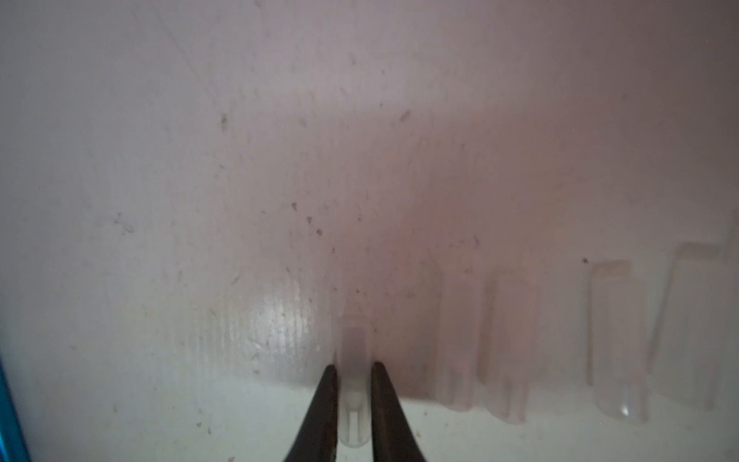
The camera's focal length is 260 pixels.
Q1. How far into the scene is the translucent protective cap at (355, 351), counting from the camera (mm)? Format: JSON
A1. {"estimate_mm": 94}

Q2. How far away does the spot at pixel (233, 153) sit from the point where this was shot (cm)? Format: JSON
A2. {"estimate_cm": 8.3}

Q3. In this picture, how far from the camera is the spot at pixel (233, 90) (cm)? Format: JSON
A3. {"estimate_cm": 7.9}

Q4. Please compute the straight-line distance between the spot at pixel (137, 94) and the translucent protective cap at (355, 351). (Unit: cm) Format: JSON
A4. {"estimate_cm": 10.7}

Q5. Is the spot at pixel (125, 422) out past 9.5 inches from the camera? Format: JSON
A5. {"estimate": false}

